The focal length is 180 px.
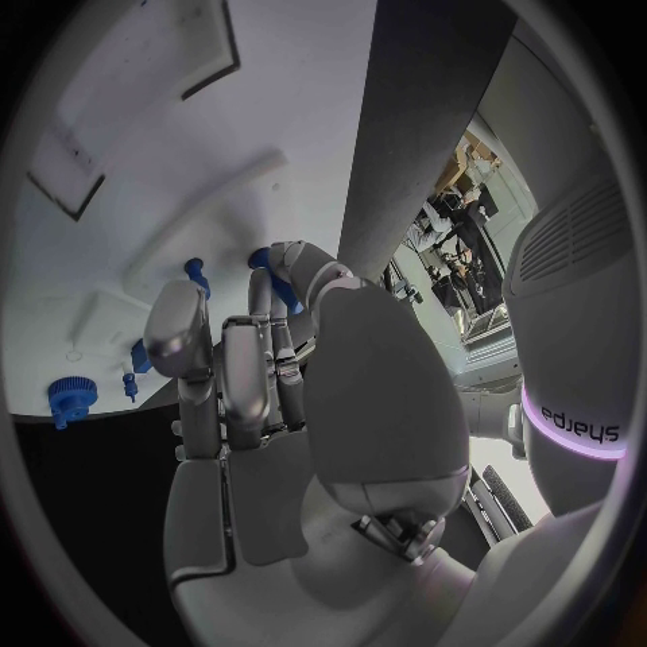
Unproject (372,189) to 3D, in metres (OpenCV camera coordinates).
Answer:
(0.053, -0.105, 0.155)

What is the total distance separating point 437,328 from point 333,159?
330.1cm

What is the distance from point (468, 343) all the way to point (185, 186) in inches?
147.68

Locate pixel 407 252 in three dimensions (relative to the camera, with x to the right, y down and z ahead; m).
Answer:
(1.554, -0.984, 2.865)

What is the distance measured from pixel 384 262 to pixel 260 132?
1.235ft

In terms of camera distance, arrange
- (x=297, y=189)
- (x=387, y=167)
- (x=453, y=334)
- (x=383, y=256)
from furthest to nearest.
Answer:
(x=453, y=334) → (x=383, y=256) → (x=387, y=167) → (x=297, y=189)

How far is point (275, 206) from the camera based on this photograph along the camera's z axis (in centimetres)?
10.0

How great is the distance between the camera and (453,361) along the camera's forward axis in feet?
8.681

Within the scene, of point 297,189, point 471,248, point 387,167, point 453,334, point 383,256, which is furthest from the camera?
point 453,334

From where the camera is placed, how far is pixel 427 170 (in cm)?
16.5

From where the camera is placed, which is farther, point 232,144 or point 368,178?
point 368,178

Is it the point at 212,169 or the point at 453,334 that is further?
the point at 453,334

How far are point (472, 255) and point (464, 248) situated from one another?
0.490 feet

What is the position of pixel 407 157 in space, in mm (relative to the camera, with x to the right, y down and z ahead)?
(85, -127, 134)

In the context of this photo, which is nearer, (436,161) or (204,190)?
(204,190)

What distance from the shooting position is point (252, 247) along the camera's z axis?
11.6 centimetres

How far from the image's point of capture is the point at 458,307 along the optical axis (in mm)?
2380

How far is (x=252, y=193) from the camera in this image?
0.082m

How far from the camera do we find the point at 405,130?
4.09 inches

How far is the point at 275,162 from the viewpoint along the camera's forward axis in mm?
77

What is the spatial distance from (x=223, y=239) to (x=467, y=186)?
2568mm

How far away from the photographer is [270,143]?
69 mm

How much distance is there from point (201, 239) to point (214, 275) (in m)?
0.033
